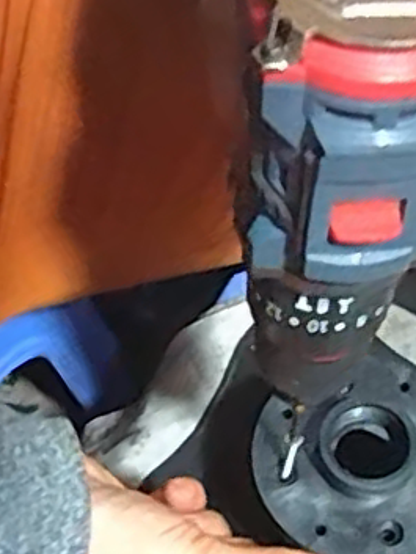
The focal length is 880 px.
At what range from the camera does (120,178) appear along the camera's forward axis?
0.441m

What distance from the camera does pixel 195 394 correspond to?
0.471m

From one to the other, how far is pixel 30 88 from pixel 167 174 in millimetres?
72

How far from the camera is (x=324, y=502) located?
36.3cm

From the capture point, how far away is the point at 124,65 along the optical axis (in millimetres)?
431

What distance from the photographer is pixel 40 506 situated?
0.940ft

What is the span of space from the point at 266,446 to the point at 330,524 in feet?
0.145

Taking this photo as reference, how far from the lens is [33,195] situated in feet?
1.428

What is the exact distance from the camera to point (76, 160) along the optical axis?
0.435 m

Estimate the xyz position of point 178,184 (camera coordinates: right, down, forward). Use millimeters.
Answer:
(-14, -44, 445)

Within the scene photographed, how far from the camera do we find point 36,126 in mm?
429

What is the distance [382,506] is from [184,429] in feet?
0.439

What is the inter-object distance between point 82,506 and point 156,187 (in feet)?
0.636

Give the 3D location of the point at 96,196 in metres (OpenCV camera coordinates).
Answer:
(-0.053, -0.037, 0.442)

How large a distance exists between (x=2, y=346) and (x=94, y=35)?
194mm

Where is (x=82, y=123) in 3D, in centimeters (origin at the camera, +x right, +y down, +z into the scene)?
(-5.7, -7.0, 43.2)

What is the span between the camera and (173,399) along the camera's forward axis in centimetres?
46.9

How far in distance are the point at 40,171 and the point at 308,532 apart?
20.9 centimetres
